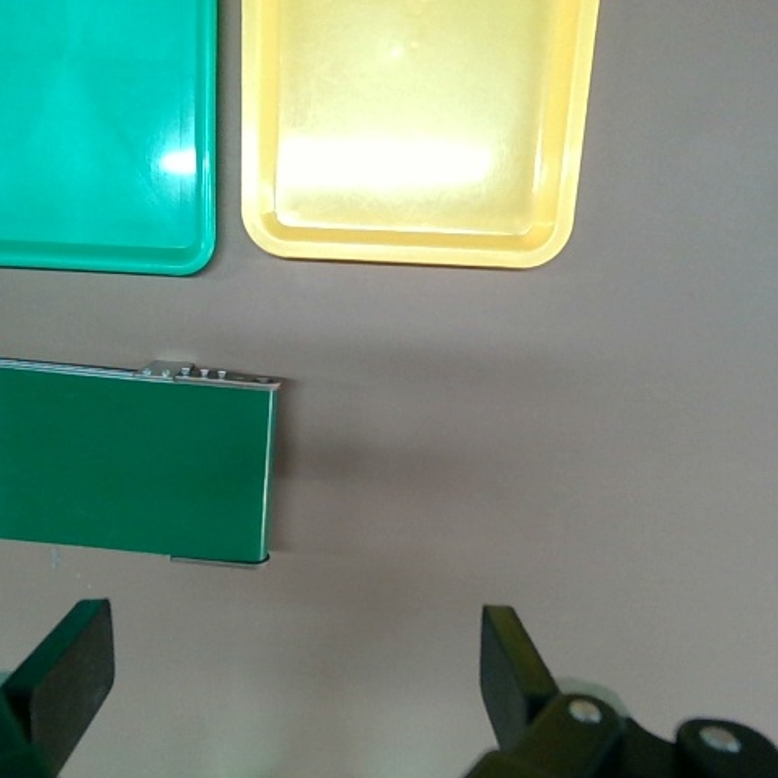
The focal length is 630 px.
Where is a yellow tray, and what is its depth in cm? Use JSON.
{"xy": [412, 130], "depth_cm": 50.8}
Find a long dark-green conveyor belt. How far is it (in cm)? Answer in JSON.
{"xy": [41, 462], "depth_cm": 50.8}
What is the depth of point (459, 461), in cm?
56.9
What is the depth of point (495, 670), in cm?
13.4
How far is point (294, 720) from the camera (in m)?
0.638
